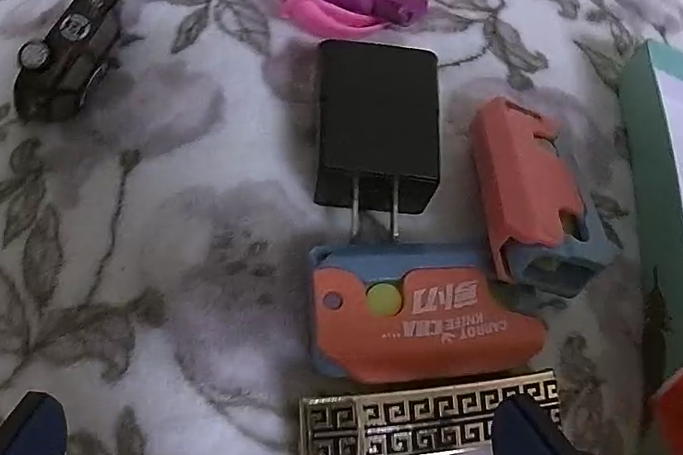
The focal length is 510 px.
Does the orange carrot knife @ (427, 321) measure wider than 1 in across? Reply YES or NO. YES
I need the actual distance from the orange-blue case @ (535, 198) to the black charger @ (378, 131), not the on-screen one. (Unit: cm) 5.2 cm
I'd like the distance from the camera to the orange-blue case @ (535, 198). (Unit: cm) 13.3 cm
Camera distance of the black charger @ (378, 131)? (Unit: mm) 151 mm
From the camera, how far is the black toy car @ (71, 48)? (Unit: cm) 16.7 cm
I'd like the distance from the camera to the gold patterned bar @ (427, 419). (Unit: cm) 13.8 cm
